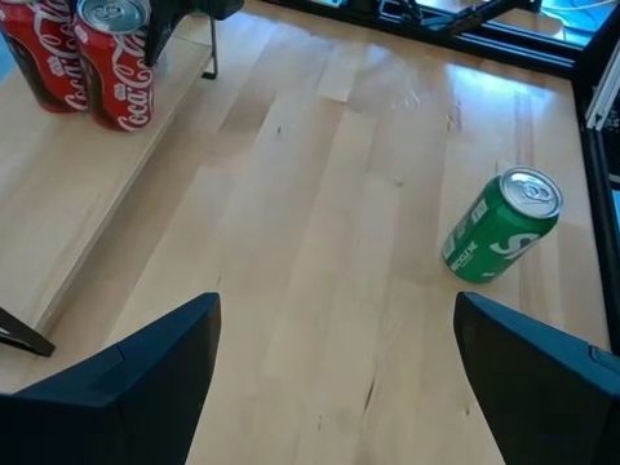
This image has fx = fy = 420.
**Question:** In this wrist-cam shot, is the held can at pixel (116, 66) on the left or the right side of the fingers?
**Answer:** left

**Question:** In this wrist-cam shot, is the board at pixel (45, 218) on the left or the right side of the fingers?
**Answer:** left

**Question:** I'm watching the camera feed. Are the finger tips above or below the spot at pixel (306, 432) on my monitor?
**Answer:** above

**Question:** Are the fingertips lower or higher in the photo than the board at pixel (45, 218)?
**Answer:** lower

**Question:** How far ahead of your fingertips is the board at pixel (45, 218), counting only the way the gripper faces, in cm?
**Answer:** 26.7 centimeters

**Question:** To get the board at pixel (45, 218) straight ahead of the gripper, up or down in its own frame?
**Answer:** down

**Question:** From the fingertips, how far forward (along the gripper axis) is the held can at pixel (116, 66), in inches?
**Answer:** 11.7 inches

